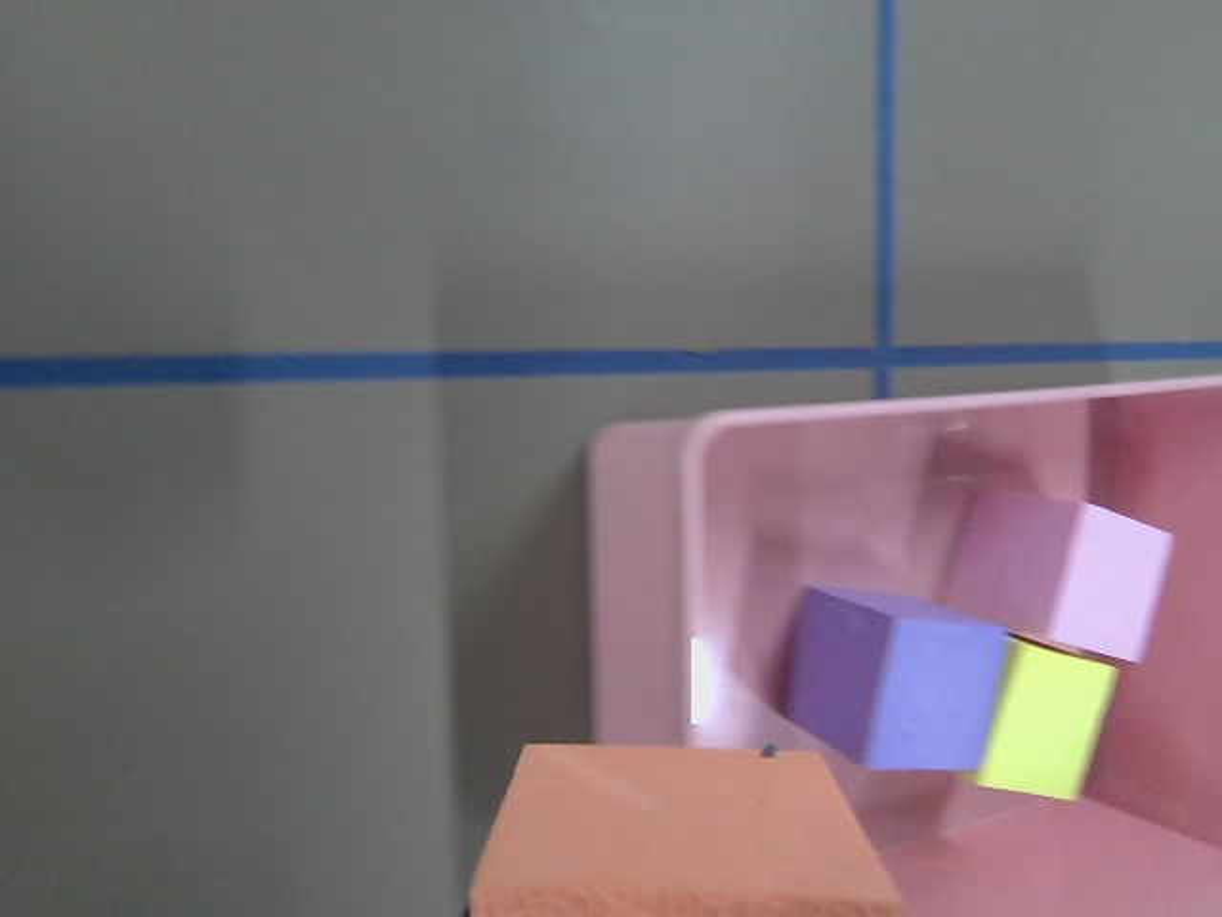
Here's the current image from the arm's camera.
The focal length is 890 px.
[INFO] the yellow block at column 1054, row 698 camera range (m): 0.386
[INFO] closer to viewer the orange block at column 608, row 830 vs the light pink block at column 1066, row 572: orange block
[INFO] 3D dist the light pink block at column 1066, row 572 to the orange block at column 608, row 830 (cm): 32.2
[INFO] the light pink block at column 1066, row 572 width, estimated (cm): 6.1
